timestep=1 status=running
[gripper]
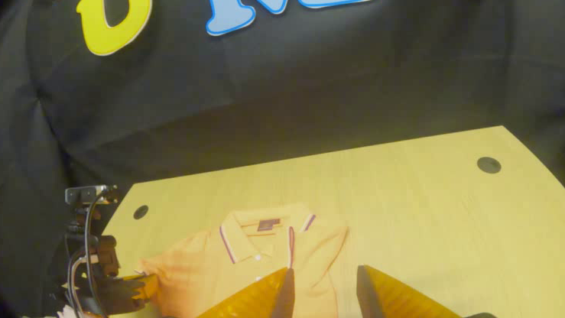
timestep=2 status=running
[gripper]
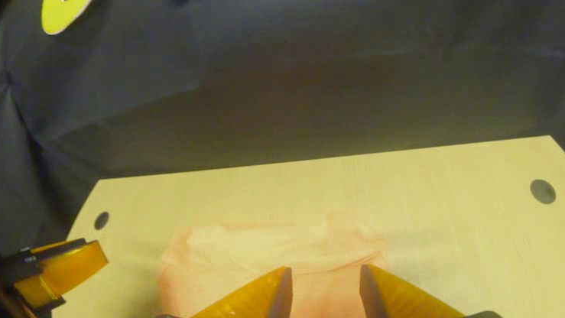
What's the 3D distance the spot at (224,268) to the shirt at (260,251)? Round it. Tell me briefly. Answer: They're about 5 centimeters apart.
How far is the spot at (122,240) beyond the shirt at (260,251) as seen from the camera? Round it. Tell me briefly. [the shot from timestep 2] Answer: About 6 centimeters.
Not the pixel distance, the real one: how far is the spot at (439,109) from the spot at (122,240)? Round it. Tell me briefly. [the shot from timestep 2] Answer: It comes to 60 centimeters.
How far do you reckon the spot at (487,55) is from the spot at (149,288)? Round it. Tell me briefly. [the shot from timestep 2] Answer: Looks like 63 centimeters.
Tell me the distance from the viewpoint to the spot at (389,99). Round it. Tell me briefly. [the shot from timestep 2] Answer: 33 centimeters or so.
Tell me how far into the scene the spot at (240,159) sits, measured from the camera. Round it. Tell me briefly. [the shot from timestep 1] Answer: I'd estimate 63 centimeters.
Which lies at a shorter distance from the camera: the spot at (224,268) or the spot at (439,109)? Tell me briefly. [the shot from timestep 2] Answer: That would be the spot at (224,268).
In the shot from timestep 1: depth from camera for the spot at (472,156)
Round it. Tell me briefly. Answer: Roughly 41 centimeters.
